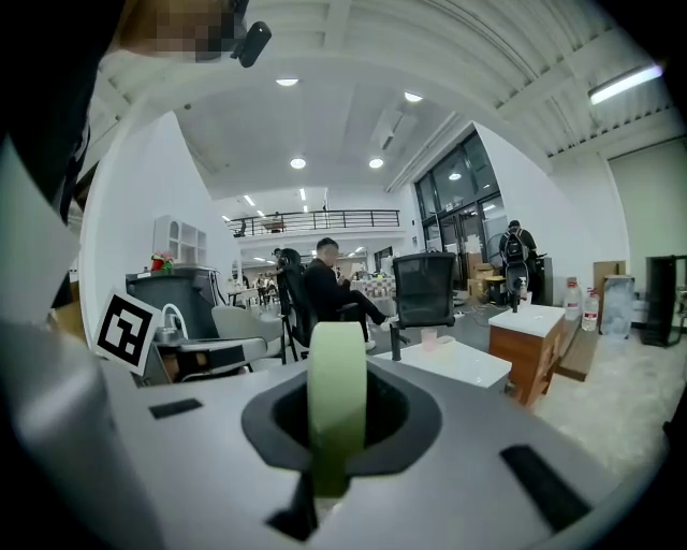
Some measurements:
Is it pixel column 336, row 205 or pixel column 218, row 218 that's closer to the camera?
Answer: pixel column 218, row 218
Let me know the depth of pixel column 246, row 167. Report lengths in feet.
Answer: 15.7 feet
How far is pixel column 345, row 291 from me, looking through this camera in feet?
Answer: 4.5 feet
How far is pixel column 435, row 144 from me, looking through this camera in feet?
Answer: 12.7 feet
